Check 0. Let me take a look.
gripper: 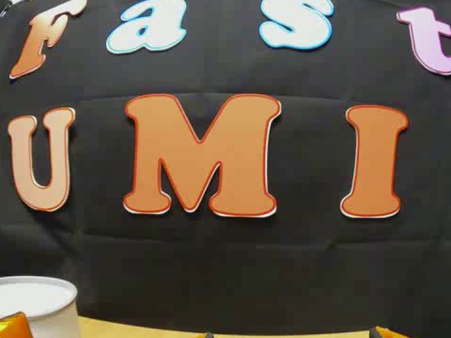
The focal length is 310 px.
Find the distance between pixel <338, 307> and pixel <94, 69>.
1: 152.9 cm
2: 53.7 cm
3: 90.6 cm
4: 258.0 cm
3

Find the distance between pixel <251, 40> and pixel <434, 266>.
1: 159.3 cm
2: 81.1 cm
2

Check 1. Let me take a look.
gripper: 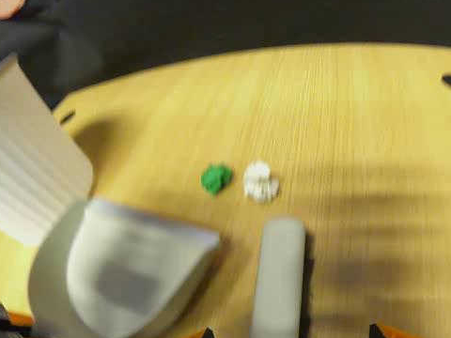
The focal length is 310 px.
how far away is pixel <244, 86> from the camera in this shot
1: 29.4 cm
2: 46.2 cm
2

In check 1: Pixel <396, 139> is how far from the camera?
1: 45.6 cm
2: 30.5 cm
2

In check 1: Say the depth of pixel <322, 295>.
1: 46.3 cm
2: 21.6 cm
2

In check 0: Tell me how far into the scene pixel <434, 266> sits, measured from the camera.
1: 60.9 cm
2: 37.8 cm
1

